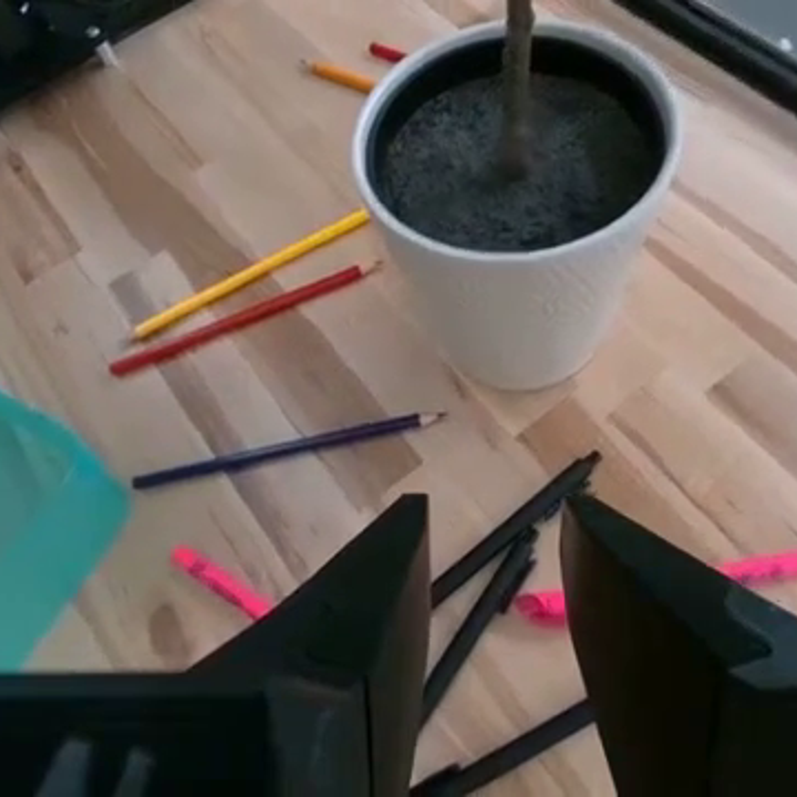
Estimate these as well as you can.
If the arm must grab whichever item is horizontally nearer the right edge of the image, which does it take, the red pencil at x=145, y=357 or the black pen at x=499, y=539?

The black pen

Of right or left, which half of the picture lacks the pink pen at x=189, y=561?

Right

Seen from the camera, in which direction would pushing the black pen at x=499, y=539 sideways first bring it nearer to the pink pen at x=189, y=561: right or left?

Left

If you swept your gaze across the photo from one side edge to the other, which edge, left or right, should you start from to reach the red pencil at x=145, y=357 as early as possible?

Left

